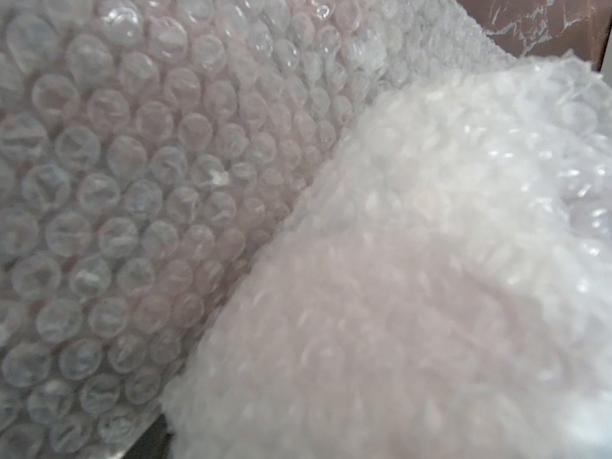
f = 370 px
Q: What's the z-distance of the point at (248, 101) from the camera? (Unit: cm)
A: The camera is 10.8 cm from the point at (248, 101).
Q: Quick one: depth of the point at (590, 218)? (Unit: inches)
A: Looks like 2.6 in.
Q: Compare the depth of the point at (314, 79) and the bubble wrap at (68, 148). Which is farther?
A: The point at (314, 79), I'd say.
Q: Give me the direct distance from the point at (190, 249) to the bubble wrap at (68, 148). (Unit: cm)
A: About 3.8 cm apart.
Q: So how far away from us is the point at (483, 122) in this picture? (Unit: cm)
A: That's 7.9 cm.
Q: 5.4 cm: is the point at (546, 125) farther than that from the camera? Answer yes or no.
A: yes
